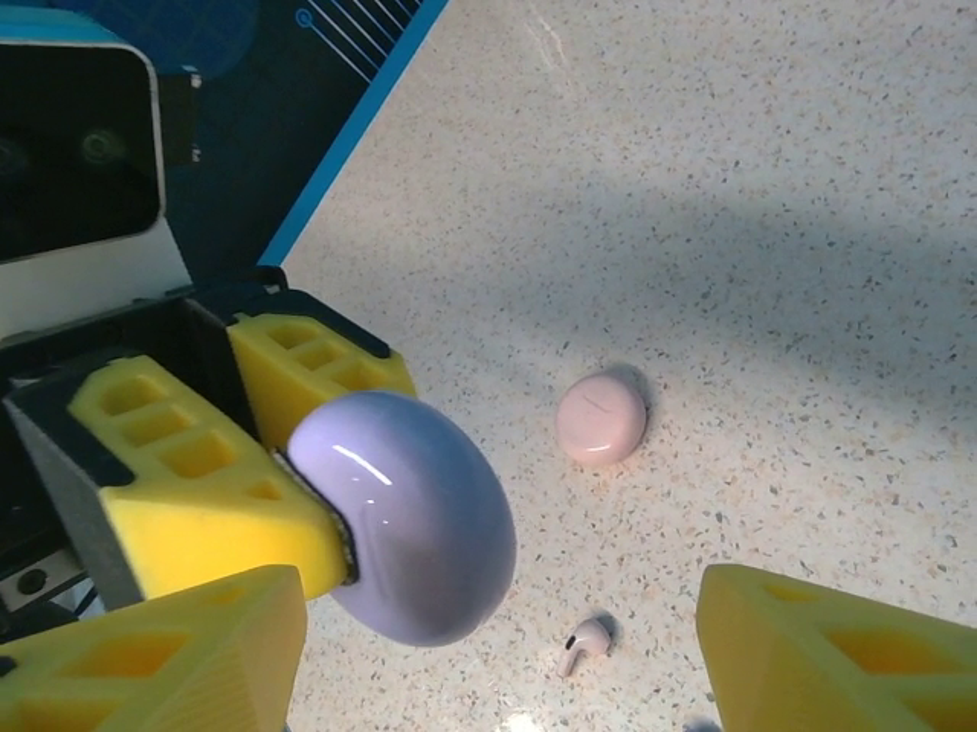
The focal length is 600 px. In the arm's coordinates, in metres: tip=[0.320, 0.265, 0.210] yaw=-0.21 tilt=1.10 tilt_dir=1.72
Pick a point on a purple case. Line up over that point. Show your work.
Purple case: at (412, 511)
Going straight down, the gripper lands at: (786, 667)
Gap right in the picture ~ -0.009 m
Gap up in the picture ~ 0.011 m
Picture right, in the arm's axes = (cos(yaw), sin(yaw)) = (cos(-0.21), sin(-0.21)) = (0.978, -0.208)
Picture up, in the arm's axes = (-sin(yaw), cos(yaw)) = (0.208, 0.978)
Move = gap right * picture right + gap up * picture up = -0.009 * (0.978, -0.208) + 0.011 * (0.208, 0.978) = (-0.007, 0.013) m
New position = tip + move = (0.320, 0.265) + (-0.007, 0.013) = (0.313, 0.278) m
Distance to move = sqrt((-0.007)**2 + 0.013**2) = 0.015 m
Lined up before moving (within 0.02 m)? 0.015 < 0.02, so yes
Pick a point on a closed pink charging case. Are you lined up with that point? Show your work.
Closed pink charging case: at (603, 414)
Going straight down, the gripper lands at: (786, 667)
Gap right in the picture ~ -0.057 m
Gap up in the picture ~ 0.119 m
Picture right, in the arm's axes = (cos(yaw), sin(yaw)) = (cos(-0.21), sin(-0.21)) = (0.978, -0.208)
Picture up, in the arm's axes = (-sin(yaw), cos(yaw)) = (0.208, 0.978)
Move = gap right * picture right + gap up * picture up = -0.057 * (0.978, -0.208) + 0.119 * (0.208, 0.978) = (-0.031, 0.128) m
New position = tip + move = (0.320, 0.265) + (-0.031, 0.128) = (0.289, 0.393) m
Distance to move = sqrt((-0.031)**2 + 0.128**2) = 0.132 m
Lined up (within 0.02 m)? 0.132 >= 0.02, so no
